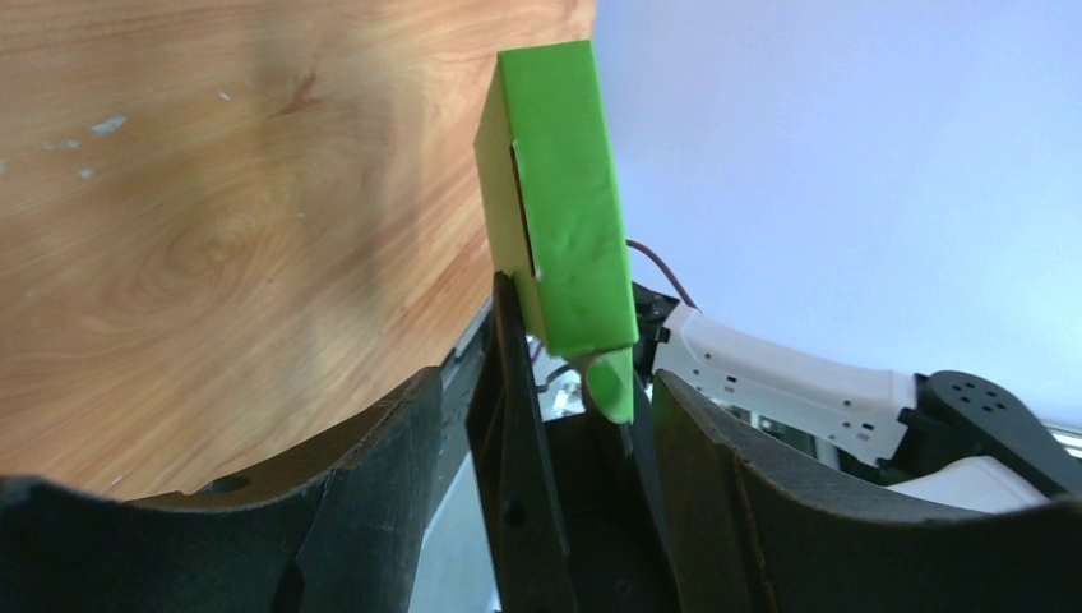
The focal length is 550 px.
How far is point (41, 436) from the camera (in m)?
0.137
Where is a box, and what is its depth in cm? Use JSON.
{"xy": [556, 204], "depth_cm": 15.0}
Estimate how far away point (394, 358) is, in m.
0.318
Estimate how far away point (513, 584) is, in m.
0.169
